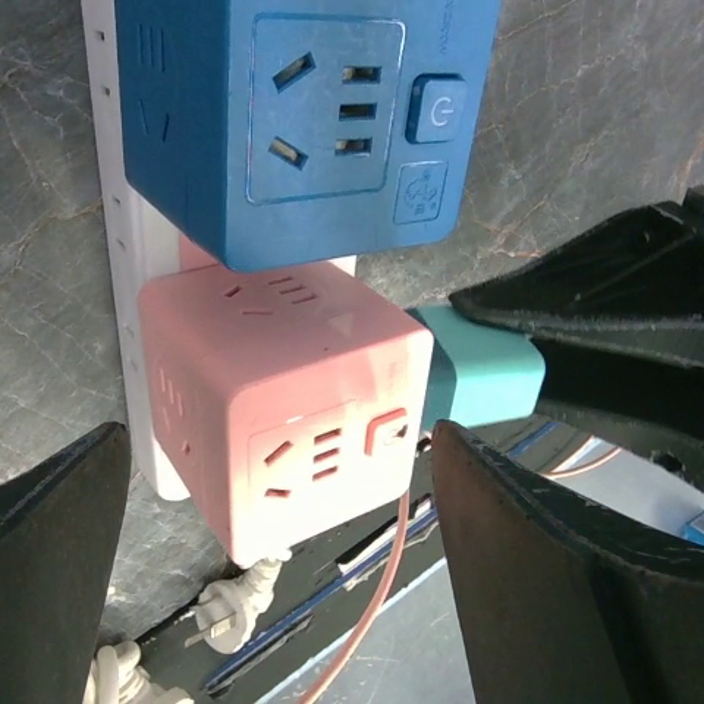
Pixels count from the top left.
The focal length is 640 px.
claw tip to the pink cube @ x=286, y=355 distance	0.019 metres
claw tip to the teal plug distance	0.079 metres
